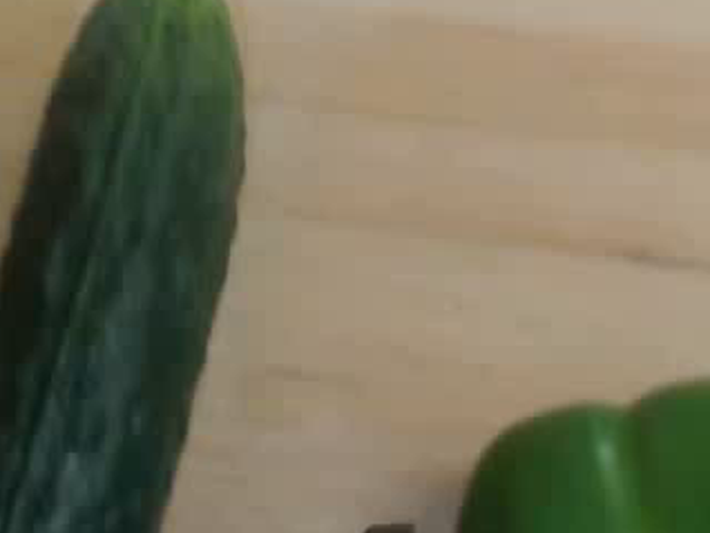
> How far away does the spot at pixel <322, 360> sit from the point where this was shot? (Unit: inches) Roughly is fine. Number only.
11
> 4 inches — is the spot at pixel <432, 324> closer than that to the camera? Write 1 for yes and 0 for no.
0
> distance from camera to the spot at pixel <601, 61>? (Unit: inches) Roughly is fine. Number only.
11
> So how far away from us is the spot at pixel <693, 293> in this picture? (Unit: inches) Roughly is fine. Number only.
10
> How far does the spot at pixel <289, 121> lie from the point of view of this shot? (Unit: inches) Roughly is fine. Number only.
11
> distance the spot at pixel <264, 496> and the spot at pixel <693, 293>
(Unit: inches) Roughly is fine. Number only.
4
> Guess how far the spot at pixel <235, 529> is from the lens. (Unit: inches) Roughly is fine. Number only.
10
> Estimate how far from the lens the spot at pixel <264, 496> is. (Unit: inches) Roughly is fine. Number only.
10
